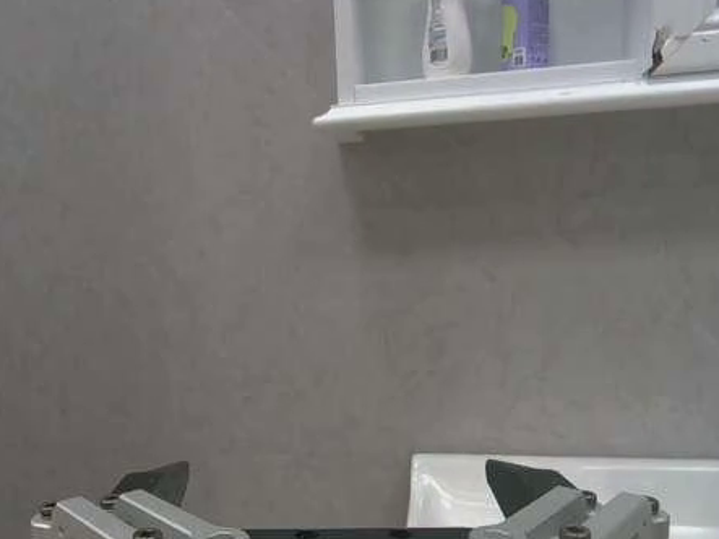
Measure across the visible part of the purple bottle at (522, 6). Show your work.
Actual span ≈ 4.0 cm
Edges: (503, 6), (547, 6)
Apparent span = 547 − 503 = 44 px
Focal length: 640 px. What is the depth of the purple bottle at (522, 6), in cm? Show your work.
Distance = focal length × actual span / apparent span = 640 × 4.0 / 44 = 58.2 cm
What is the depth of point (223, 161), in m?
0.758
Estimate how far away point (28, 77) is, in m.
0.792
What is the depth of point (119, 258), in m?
0.807
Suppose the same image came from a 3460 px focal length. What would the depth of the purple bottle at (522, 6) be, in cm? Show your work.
Distance = focal length × actual span / apparent span = 3460 × 4.0 / 44 = 314.5 cm
